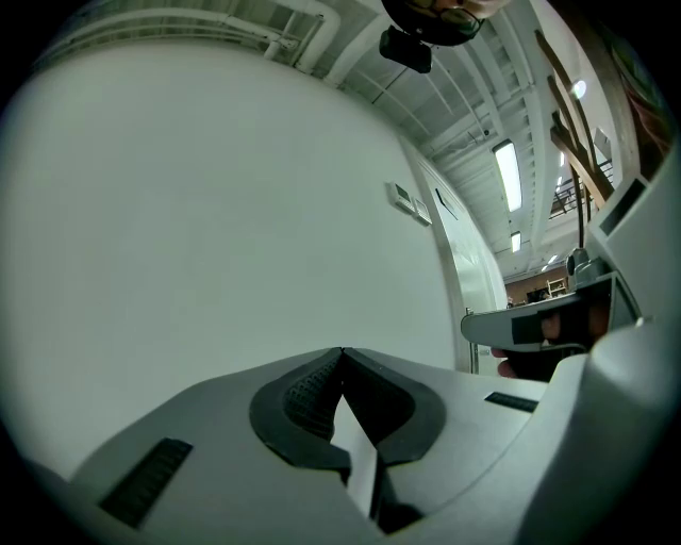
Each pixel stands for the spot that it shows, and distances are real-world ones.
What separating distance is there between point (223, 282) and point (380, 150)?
25.82 inches

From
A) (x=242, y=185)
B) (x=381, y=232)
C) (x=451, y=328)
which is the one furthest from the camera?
(x=451, y=328)

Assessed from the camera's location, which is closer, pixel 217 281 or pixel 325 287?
pixel 217 281

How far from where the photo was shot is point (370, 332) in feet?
0.811

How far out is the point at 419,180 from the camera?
64.3 centimetres

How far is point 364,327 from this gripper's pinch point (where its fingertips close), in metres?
0.141

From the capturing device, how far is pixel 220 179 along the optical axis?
17.6 centimetres

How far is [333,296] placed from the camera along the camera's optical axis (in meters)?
0.228

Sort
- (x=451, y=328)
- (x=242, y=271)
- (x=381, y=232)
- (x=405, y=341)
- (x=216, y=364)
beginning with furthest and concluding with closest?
(x=451, y=328)
(x=381, y=232)
(x=405, y=341)
(x=242, y=271)
(x=216, y=364)

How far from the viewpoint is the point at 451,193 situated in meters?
1.165

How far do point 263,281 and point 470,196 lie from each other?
2816 mm

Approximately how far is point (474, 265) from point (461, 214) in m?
0.540

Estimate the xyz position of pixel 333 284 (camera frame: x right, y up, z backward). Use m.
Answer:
(-0.011, -0.019, -0.233)

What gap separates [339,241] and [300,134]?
0.908 feet

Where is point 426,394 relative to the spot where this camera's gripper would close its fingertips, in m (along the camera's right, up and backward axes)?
(0.027, 0.003, 0.058)

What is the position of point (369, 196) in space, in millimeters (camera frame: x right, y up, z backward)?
(68, 180, -361)

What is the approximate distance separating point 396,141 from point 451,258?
2.326 feet

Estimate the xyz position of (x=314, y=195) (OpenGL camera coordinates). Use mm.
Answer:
(-46, 133, -263)

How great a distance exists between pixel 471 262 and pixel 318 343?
3.758ft

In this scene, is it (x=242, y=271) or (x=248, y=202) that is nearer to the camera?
(x=242, y=271)

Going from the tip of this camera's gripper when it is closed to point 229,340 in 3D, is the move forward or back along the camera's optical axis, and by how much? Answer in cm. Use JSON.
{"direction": "forward", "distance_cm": 3.1}

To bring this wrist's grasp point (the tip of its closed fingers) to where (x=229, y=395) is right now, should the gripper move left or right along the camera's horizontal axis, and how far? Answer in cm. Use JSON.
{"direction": "left", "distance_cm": 5.4}

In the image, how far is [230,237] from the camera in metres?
0.169

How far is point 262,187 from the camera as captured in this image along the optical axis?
21.0 cm

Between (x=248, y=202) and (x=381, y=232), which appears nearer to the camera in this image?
(x=248, y=202)

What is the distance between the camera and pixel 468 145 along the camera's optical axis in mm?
980

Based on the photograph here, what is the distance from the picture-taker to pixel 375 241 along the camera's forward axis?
0.319m
